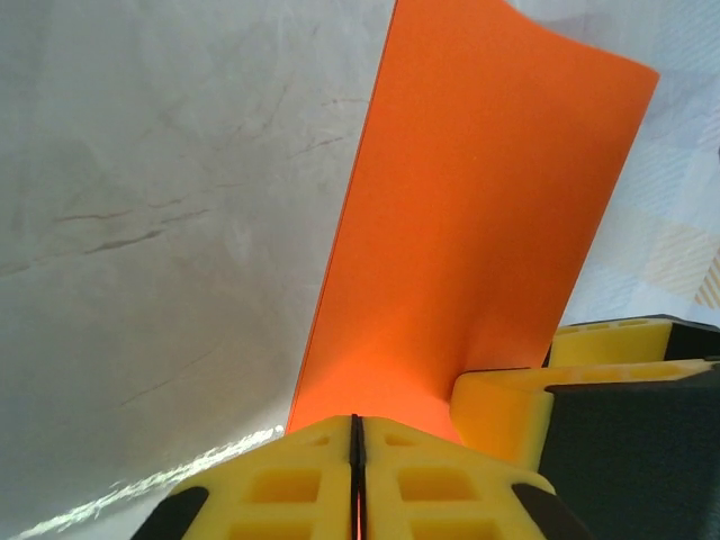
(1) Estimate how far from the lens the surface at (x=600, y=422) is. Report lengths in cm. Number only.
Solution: 9.6
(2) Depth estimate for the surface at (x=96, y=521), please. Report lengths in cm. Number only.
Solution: 7.7
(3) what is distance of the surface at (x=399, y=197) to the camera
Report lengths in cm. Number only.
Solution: 9.6
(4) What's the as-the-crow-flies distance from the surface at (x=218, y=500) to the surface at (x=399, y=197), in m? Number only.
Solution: 0.066
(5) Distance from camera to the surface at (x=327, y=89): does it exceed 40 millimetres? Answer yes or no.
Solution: yes
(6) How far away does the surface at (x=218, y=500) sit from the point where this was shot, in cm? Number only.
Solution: 6.1
